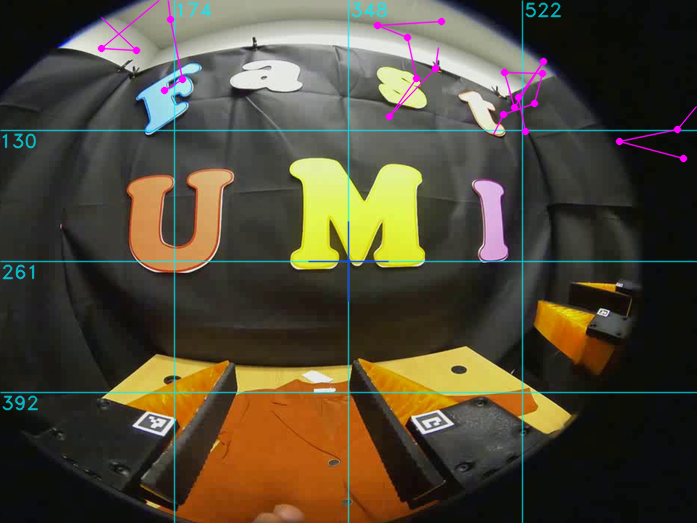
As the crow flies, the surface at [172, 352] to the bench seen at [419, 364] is 797 mm.
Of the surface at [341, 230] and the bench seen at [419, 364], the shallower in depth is the surface at [341, 230].
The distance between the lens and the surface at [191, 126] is 491 mm.
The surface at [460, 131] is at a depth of 650 mm.
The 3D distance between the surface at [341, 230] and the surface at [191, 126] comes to 588 mm.
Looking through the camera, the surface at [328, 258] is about 563 mm away.
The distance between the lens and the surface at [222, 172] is 519 mm.
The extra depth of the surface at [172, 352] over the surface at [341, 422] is 144 mm.
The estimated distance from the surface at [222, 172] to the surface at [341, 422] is 741 mm.
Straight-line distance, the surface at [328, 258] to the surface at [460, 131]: 690 mm.
